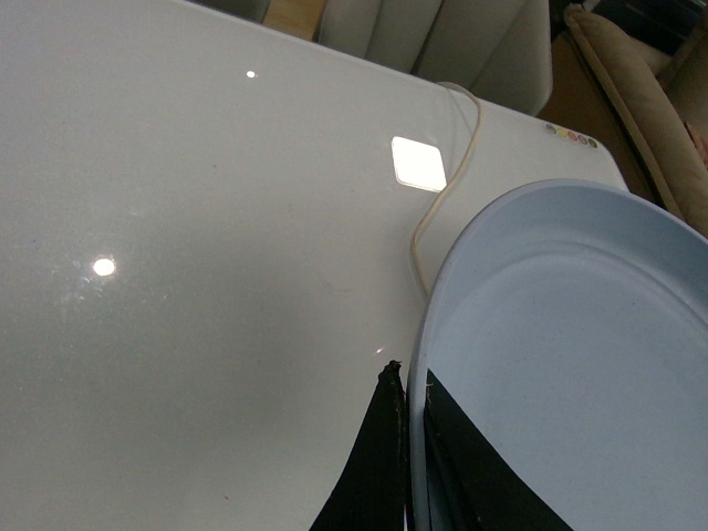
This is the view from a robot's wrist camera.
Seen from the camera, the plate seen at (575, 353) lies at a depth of 147mm.
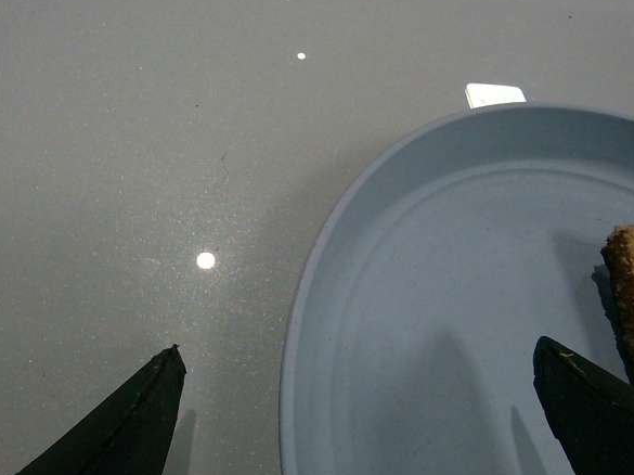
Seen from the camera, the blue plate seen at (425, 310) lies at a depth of 133mm.
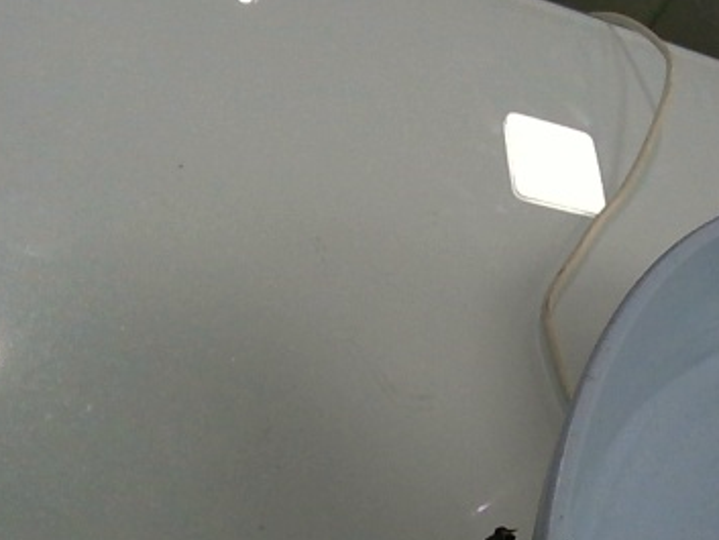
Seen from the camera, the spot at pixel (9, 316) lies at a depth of 393mm.
